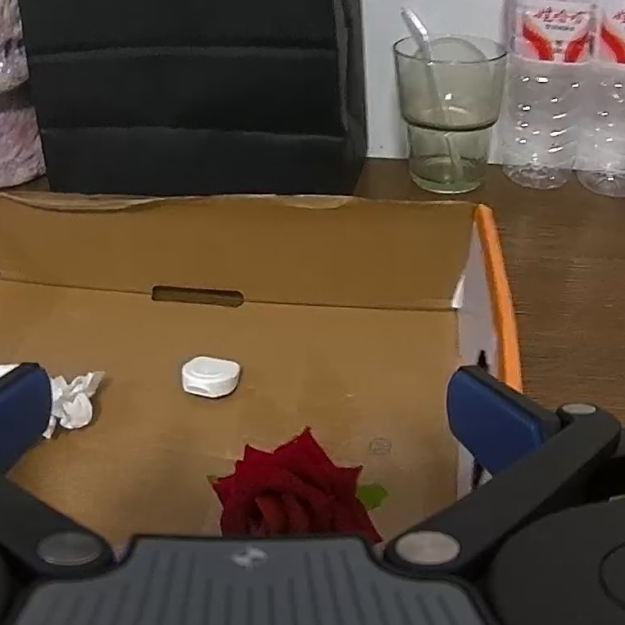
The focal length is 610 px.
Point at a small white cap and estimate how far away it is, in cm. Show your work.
Location: (210, 378)
Edges: (180, 373), (238, 383)
Size in pixels = sqrt((238 - 180)^2 + (383 - 373)^2) = 59 px
True size: about 3.0 cm
Depth = focal length * true size / size in pixels = 610 * 3.0 / 59 = 31.0 cm
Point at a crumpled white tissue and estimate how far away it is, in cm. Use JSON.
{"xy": [73, 396], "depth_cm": 28.7}
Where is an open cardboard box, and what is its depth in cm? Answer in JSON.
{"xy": [225, 233], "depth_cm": 34.4}
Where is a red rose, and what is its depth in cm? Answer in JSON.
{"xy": [292, 487], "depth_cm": 19.8}
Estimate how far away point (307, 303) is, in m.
0.36
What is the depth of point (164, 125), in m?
0.45
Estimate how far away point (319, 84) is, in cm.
39.4
